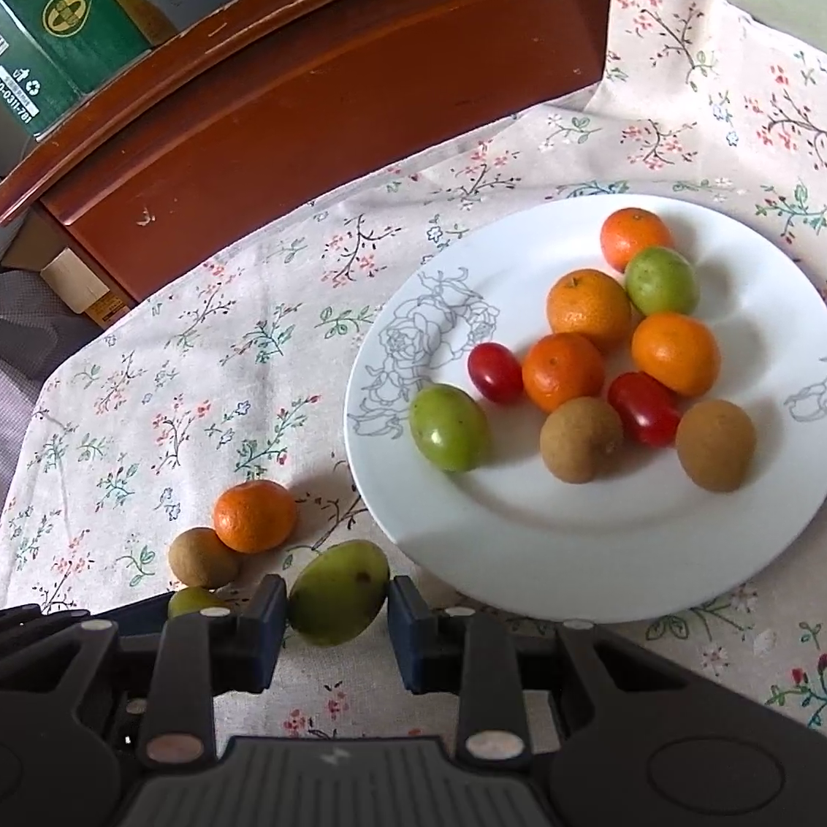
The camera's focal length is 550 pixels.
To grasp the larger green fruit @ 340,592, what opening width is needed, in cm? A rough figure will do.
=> approx. 3cm
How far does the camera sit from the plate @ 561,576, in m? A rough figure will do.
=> approx. 0.15m
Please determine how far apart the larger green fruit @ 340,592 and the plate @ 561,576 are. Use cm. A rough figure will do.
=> approx. 7cm
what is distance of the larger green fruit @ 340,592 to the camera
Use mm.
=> approx. 138mm
